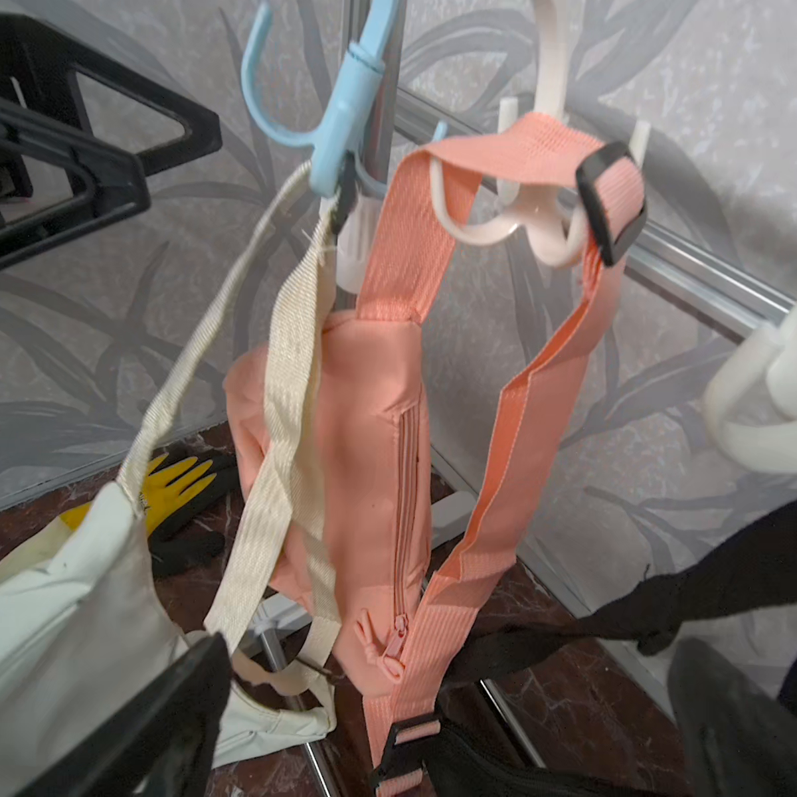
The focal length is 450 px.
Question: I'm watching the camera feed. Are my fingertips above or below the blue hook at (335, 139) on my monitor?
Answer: below

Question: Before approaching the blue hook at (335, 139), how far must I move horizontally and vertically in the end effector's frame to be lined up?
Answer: left 1.6 inches, up 3.7 inches

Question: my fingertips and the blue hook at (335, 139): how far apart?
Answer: 6.0 inches

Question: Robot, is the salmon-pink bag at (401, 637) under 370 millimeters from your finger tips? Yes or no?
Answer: yes

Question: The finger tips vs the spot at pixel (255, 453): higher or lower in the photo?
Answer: lower

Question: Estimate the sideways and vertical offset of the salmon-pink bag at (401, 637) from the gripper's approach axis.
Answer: left 1.2 inches, down 6.7 inches

